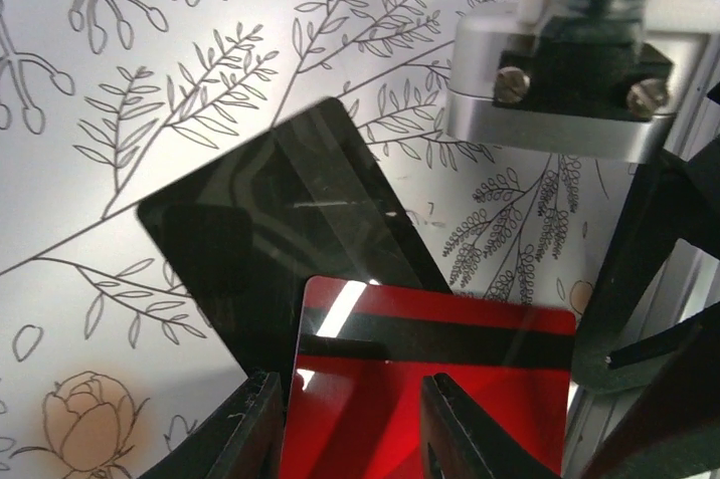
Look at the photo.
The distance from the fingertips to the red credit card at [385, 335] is 1.8 centimeters.
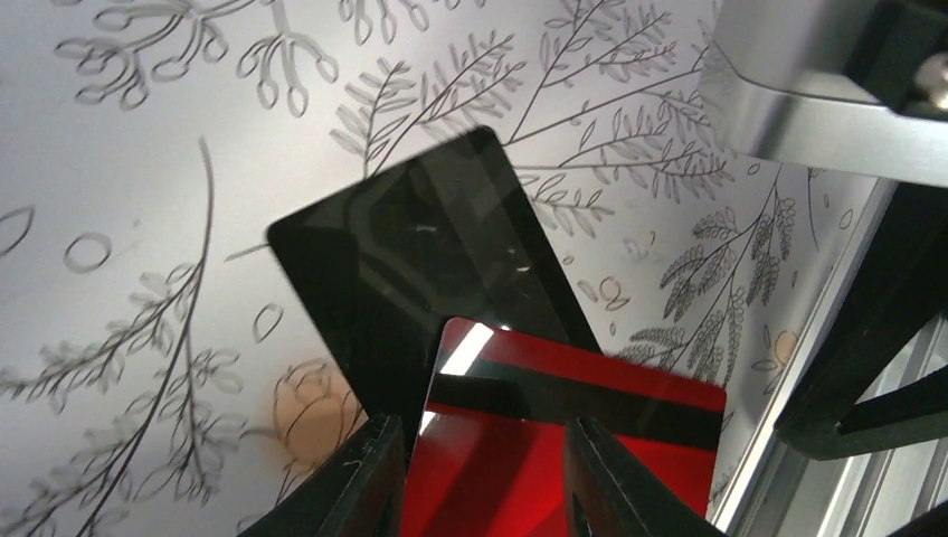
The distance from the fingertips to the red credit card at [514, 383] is 1.6 centimeters.
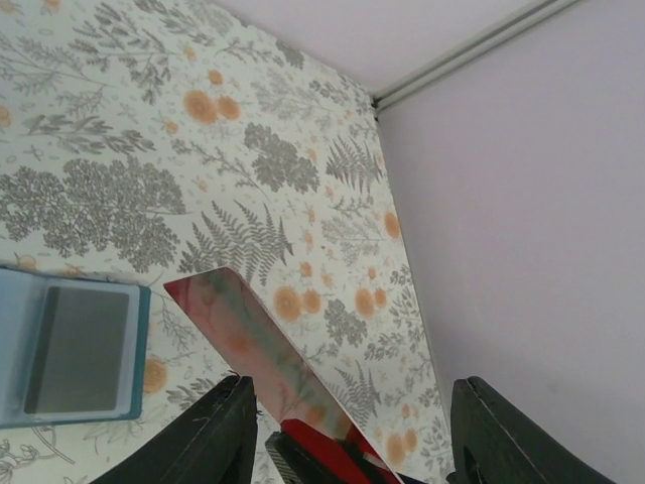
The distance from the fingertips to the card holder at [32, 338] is 29.0 centimeters.
